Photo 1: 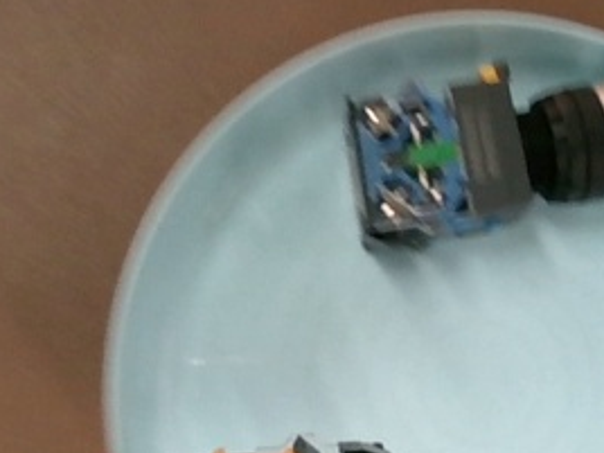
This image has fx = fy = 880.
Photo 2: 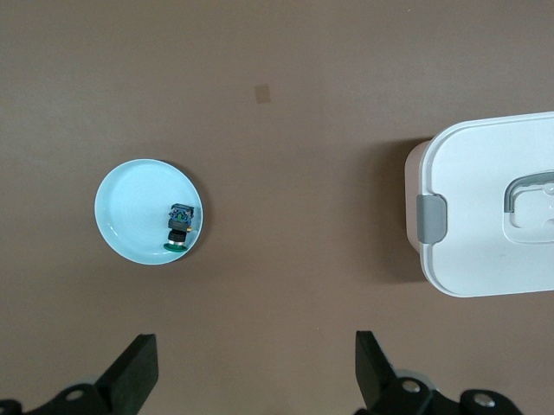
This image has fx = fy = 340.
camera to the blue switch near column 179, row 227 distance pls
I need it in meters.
Roughly 0.560 metres.

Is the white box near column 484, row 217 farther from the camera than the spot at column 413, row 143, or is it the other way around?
The spot at column 413, row 143 is farther.

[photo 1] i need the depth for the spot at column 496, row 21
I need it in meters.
Estimated at 0.222 metres.

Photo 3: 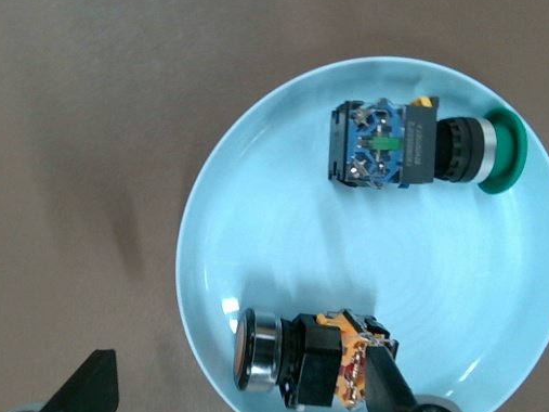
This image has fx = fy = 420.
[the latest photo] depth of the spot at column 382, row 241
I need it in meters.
About 0.204 metres from the camera.

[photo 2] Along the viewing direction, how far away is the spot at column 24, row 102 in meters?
0.552 metres, roughly.

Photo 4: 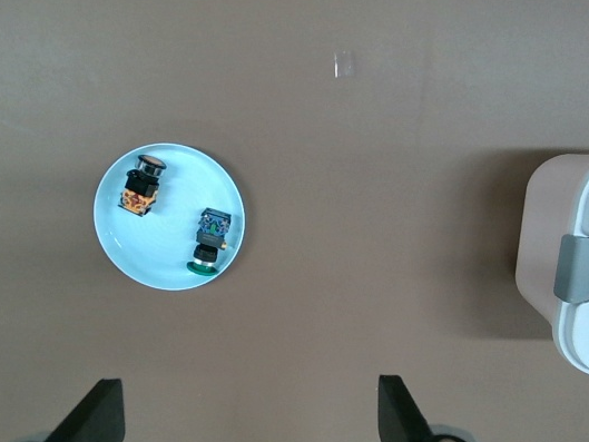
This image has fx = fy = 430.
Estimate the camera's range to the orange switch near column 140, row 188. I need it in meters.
It's 0.502 metres away.

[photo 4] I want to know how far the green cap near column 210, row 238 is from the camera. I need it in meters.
I'd estimate 0.515 metres.

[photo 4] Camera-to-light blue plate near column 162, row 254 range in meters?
Maybe 0.550 metres.

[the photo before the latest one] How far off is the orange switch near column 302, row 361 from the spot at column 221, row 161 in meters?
Roughly 0.091 metres in a straight line.

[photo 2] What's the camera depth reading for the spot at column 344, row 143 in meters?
Approximately 0.563 metres.

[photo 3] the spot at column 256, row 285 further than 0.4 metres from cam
no

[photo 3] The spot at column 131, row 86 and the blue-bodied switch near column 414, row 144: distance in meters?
It's about 0.123 metres.

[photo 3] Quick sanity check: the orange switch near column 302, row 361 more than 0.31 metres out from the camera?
no

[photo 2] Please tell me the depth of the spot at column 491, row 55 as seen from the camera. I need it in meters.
I'd say 0.535 metres.

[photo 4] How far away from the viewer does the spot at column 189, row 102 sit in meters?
Roughly 0.508 metres.

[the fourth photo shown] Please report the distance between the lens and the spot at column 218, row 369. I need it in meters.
The spot at column 218, row 369 sits about 0.591 metres away.

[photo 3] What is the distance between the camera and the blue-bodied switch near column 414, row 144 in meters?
Roughly 0.169 metres.

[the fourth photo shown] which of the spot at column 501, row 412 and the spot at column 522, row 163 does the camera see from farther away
the spot at column 501, row 412

